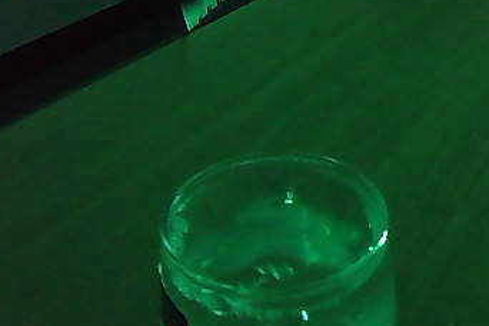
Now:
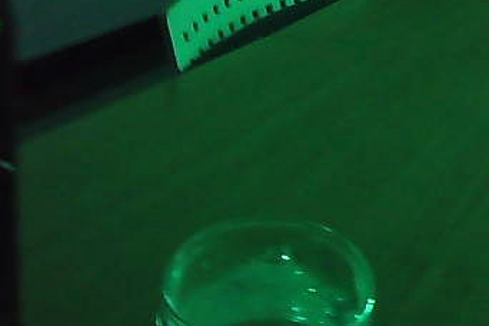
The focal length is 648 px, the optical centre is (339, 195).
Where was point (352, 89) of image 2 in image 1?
[366, 38]
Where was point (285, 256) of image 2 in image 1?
[292, 193]
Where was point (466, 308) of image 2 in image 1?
out of view
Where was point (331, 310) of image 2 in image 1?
[344, 250]
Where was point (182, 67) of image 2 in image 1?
[190, 27]
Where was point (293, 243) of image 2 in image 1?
[301, 179]
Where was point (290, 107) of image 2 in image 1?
[304, 60]
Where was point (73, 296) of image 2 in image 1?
[94, 261]
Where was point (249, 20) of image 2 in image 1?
out of view
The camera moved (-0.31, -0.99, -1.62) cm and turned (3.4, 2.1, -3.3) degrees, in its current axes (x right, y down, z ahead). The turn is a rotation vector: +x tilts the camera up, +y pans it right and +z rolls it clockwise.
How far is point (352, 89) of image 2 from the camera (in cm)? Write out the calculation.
Same point in image 1: (366, 38)
Lens distortion: small
Without the rotation = (366, 38) rotated by (-3.4, -2.1, 3.3) degrees = (350, 79)
Disparity in y = 79 - 89 = -10 px
Pixels from centre = 79 - 195 = -116 px
Depth = (focal length * move down - pixels from centre * move ahead) / disparity = (648 * (-0.99) - (-116) * (-1.62)) / (-10) = (-641.52 - 187.92) / (-10) = -829.44 / (-10) = 82.9 cm
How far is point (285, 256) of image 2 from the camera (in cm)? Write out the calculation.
Same point in image 1: (292, 193)
Lens distortion: small
Without the rotation = (292, 193) rotated by (-3.4, -2.1, 3.3) degrees = (267, 228)
Disparity in y = 228 - 256 = -28 px
Pixels from centre = 228 - 195 = 33 px
Depth = (focal length * move down - pixels from centre * move ahead) / disparity = (648 * (-0.99) - 33 * (-1.62)) / (-28) = (-641.52 - (-53.46)) / (-28) = -588.06 / (-28) = 21.0 cm
